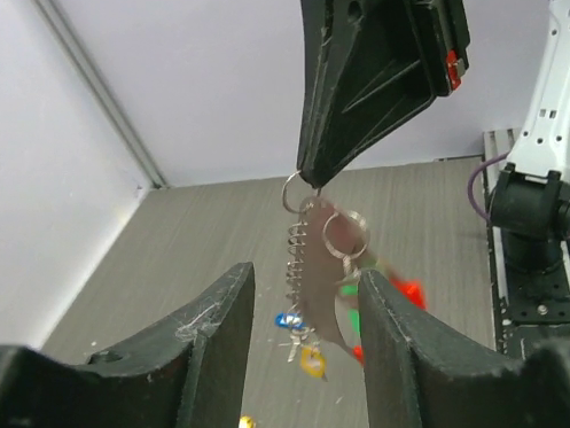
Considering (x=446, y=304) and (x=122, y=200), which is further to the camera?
(x=122, y=200)

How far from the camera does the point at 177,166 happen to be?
1038 millimetres

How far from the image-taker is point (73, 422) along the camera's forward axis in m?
0.045

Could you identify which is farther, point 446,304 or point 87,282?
point 87,282

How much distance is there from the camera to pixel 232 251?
77.9cm

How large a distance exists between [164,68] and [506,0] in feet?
1.970

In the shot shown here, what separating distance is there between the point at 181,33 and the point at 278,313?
0.524 m

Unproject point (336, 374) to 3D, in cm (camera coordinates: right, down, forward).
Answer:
(6.3, 19.7, 54.2)

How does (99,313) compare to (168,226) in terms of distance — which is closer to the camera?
(99,313)

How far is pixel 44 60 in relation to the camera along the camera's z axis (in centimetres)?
83.6

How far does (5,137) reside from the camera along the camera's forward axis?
0.759 m

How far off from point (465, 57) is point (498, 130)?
2.118 feet

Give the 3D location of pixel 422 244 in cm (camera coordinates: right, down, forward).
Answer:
(20.3, 4.6, 65.0)

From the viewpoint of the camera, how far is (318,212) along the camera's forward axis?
21.6cm

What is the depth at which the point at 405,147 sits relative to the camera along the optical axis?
85.8 cm

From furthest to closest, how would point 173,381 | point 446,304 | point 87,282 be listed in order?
point 87,282
point 446,304
point 173,381

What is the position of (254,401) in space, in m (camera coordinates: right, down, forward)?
(-0.038, 0.231, 0.553)

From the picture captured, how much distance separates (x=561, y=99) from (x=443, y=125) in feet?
1.200

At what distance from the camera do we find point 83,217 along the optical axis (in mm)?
888

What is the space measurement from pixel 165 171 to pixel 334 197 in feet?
1.474

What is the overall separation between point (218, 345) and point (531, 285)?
21.24 inches

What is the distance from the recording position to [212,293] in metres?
0.116

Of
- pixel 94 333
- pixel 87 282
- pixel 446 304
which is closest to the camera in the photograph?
pixel 446 304
